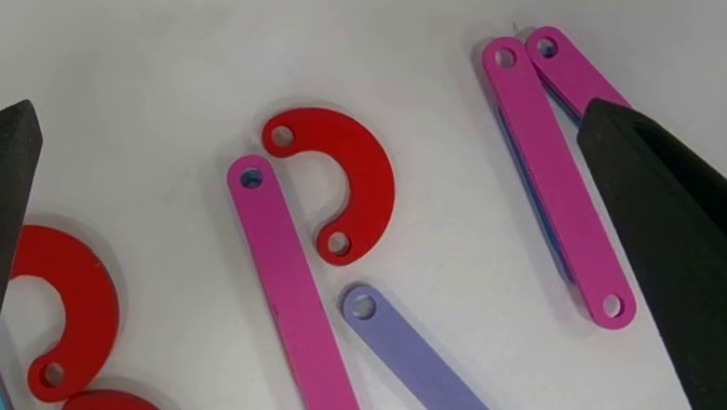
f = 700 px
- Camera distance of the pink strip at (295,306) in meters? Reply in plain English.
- The distance from the camera to the pink strip at (295,306) is 0.280 meters.
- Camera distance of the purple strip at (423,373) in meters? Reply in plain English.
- The distance from the camera to the purple strip at (423,373) is 0.296 meters.
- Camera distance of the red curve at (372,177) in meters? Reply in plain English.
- The distance from the camera to the red curve at (372,177) is 0.298 meters.
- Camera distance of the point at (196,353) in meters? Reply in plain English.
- The distance from the camera to the point at (196,353) is 0.281 meters.
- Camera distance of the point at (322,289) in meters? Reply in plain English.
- The distance from the camera to the point at (322,289) is 0.294 meters.
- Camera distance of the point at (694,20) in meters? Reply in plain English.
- The distance from the camera to the point at (694,20) is 0.342 meters.
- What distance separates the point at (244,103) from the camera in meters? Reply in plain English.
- The point at (244,103) appears at a camera distance of 0.295 meters.
